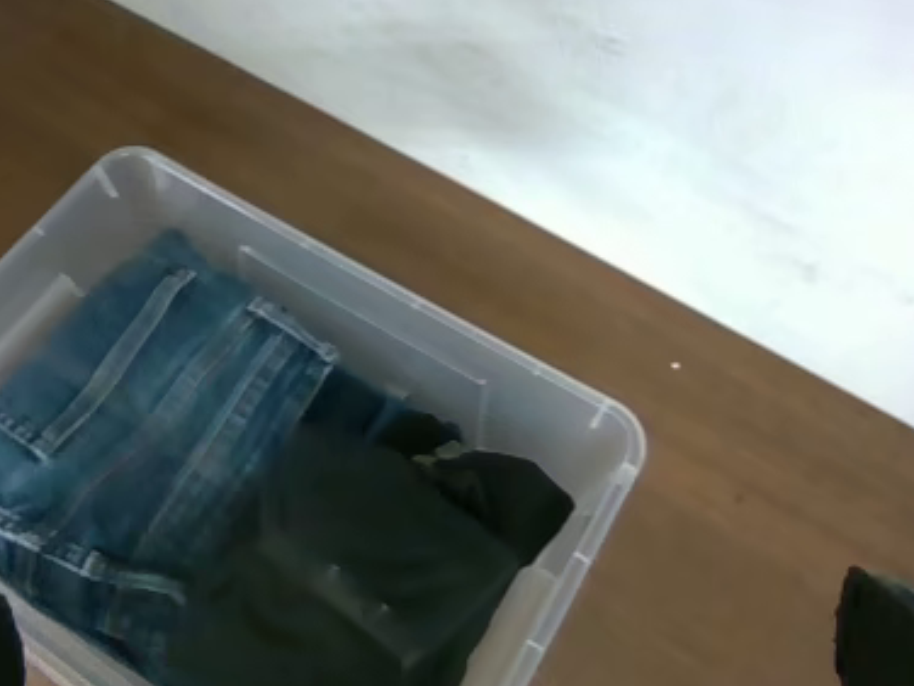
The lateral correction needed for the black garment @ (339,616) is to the left.
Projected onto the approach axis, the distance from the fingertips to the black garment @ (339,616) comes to 21 centimetres.
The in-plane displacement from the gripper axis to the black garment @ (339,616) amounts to 3 centimetres left and 20 centimetres down.
